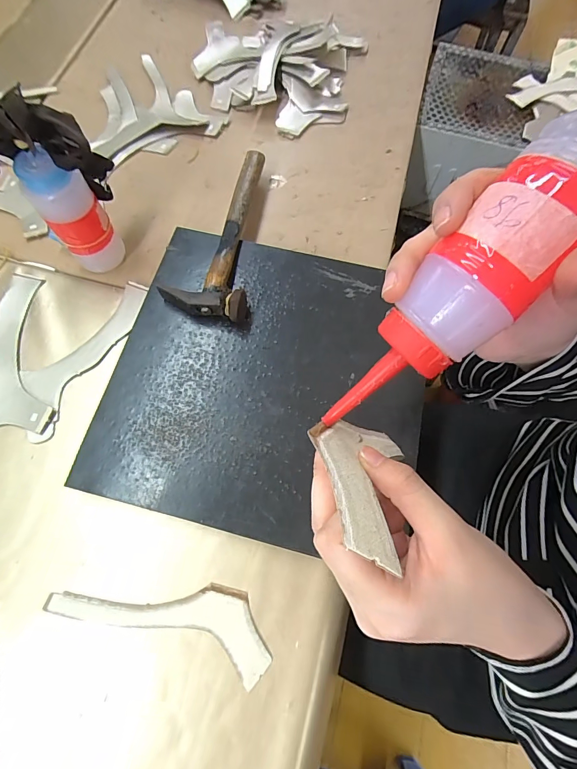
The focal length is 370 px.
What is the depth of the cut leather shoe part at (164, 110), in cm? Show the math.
Opposite edges: (140, 57), (224, 127)
Real size across the line of sight ≈ 15.6 cm
Apparent size = √((224 - 140)² + (127 - 57)²) = 109 px
Distance from the camera = focal length × real size / apparent size = 370 × 15.6 / 109 = 53.0 cm
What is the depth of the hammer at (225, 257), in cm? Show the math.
Opposite edges: (263, 154), (164, 301)
Real size across the line of sight ≈ 19.8 cm
Apparent size = √((263 - 164)² + (301 - 154)²) = 177 px
Distance from the camera = focal length × real size / apparent size = 370 × 19.8 / 177 = 41.4 cm
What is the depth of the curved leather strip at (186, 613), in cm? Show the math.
Opposite edges: (52, 592), (263, 675)
Real size across the line of sight ≈ 19.1 cm
Apparent size = √((263 - 52)² + (675 - 592)²) = 227 px
Distance from the camera = focal length × real size / apparent size = 370 × 19.1 / 227 = 31.1 cm
